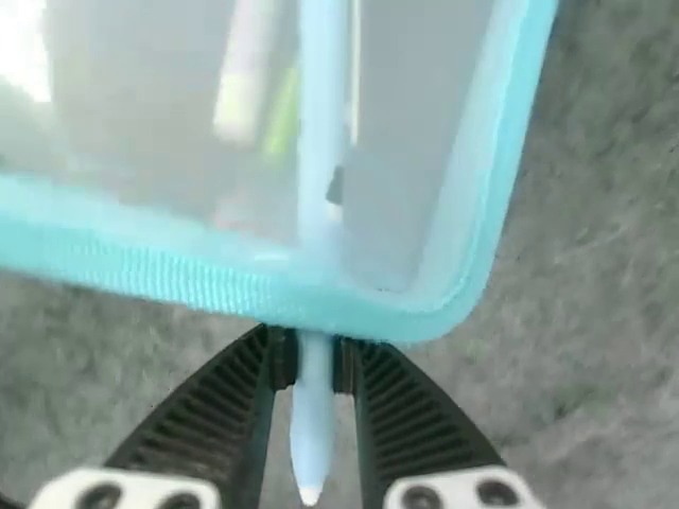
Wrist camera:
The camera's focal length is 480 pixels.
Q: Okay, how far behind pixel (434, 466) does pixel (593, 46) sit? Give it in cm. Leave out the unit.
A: 9.0
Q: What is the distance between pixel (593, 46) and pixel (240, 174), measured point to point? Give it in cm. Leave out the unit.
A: 13.8
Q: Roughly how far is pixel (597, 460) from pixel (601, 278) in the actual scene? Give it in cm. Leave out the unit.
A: 10.6
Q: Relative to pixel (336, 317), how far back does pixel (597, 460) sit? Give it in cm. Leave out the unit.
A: 13.3
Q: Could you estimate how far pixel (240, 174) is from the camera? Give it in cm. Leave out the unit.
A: 19.1
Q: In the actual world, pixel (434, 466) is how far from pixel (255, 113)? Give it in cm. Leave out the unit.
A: 14.2
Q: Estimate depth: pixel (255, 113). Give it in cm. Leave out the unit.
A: 18.3
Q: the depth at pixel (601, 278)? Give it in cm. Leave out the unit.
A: 20.9
